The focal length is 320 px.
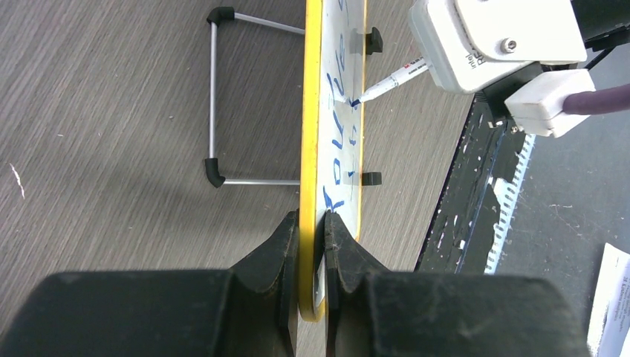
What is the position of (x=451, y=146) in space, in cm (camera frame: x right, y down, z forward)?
(17.0, -4.3, 39.8)

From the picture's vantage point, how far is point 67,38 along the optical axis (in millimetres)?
239

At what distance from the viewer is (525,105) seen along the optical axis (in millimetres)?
107

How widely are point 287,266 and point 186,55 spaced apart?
0.807ft

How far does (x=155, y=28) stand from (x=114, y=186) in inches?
5.25

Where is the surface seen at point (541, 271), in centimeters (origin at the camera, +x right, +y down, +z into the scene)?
(33.7, 13.4, 47.1)

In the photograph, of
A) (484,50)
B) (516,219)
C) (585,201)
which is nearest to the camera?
(484,50)

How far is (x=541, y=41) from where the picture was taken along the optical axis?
11.0cm

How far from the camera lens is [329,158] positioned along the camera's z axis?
5.91 inches

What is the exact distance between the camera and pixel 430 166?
38.6 cm

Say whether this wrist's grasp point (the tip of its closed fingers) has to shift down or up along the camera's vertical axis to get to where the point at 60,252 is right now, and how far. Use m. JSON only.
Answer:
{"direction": "down", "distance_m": 0.036}

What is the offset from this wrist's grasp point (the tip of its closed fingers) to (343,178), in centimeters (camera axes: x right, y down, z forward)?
(2.0, -1.9, 5.0)

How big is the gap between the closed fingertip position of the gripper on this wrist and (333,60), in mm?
75

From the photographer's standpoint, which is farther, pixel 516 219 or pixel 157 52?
pixel 516 219

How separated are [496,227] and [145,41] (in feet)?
1.50

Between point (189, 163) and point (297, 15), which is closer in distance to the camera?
point (189, 163)

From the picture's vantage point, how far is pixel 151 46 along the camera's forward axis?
262mm

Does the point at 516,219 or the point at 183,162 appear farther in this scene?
the point at 516,219

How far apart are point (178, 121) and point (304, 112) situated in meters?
0.19

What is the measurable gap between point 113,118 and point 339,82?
0.19 m

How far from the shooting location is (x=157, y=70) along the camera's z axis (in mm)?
264

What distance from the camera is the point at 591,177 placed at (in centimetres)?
52.1

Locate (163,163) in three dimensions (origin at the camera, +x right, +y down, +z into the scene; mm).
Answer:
(-127, -15, 267)

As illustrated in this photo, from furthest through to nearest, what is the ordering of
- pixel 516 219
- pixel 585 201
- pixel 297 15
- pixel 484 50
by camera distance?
pixel 585 201 > pixel 516 219 > pixel 297 15 > pixel 484 50

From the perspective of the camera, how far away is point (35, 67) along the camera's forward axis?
0.23 metres

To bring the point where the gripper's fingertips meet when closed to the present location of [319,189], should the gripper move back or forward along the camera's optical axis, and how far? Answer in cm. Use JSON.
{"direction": "back", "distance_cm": 2.5}

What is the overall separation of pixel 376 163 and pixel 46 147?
0.29 meters
